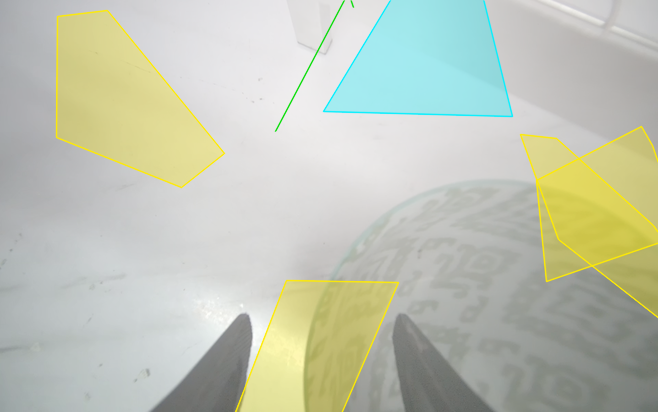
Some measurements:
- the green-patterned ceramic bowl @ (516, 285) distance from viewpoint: 104 mm
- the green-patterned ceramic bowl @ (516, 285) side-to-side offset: Right: 91 mm
